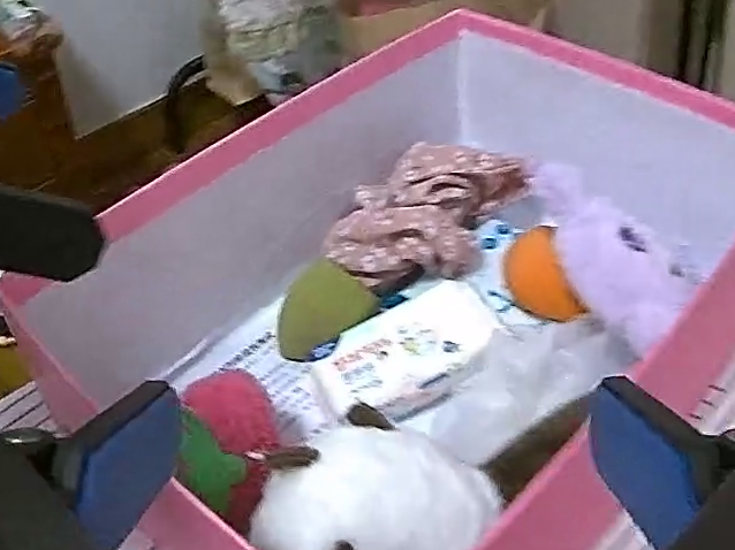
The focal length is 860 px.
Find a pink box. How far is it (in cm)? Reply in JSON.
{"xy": [219, 233], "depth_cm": 37.5}
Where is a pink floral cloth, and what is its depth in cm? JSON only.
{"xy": [404, 222], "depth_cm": 38.8}
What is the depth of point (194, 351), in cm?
39.0
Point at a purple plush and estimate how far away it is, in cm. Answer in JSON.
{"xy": [615, 265], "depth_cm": 32.1}
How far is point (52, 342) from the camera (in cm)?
31.9
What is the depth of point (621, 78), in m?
0.39
